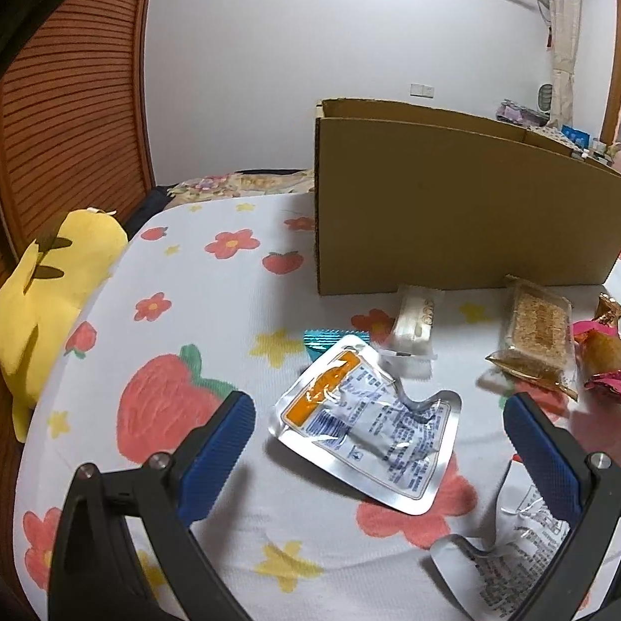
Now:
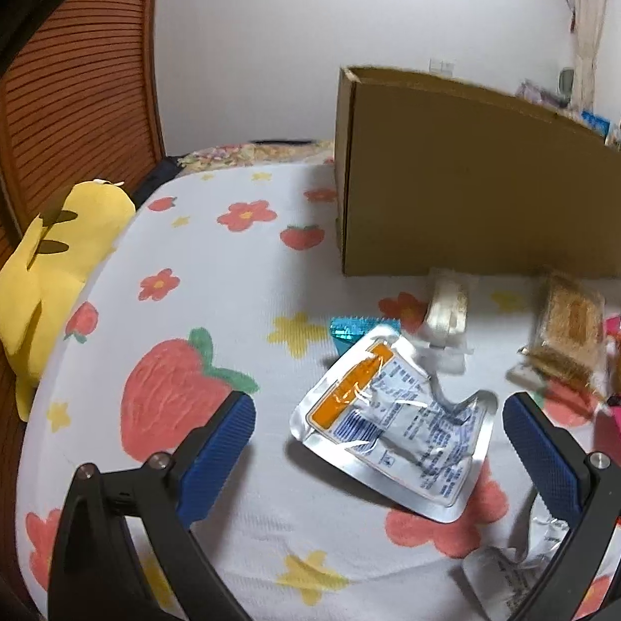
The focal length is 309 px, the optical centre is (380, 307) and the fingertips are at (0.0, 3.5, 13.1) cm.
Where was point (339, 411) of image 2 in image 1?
[310, 410]
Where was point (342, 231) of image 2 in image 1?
[316, 256]
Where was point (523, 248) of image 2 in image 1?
[487, 262]
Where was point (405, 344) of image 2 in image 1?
[371, 352]
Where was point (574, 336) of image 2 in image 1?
[541, 339]
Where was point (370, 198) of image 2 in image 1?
[337, 224]
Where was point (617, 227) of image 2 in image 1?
[581, 235]
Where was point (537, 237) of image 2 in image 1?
[499, 250]
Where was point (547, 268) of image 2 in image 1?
[512, 279]
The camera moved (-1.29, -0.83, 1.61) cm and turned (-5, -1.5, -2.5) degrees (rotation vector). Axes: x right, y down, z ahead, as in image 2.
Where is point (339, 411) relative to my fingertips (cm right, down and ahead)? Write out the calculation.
Match in image 1: (310, 410)
Lens distortion: small
Corrected for the turn = (310, 410) rotated by (5, 1.5, 2.5) degrees = (316, 377)
Shift in y = 377 - 411 = -34 px
Pixels from centre = 377 - 307 = 70 px
Depth = (focal length * move down - pixels from centre * move ahead) / shift = (309 * (-0.83) - 70 * 1.61) / (-34) = (-256.47 - 112.7) / (-34) = -369.17 / (-34) = 10.9 cm
Right of the camera = (x - centre x) * depth / focal length = (339 - 380) * 10.9 / 309 = -1.4 cm
Down from the camera = (y - centre y) * depth / focal length = (411 - 307) * 10.9 / 309 = 3.7 cm
From the fingertips = (right, down, depth) - fingertips = (-1.4, 3.7, 10.9) - (0.0, 3.5, 13.1) = (-1.4, 0.2, -2.2) cm
Between the fingers? yes
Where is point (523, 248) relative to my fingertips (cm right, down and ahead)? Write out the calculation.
Match in image 1: (487, 262)
Lens distortion: too large to triangulate
Depth ~ 20.3 cm
Right of the camera ~ 10.3 cm
Down from the camera ~ -4.2 cm
From the fingertips = (right, down, depth) - fingertips = (10.3, -4.2, 20.3) - (0.0, 3.5, 13.1) = (10.3, -7.7, 7.2) cm
Between the fingers? no
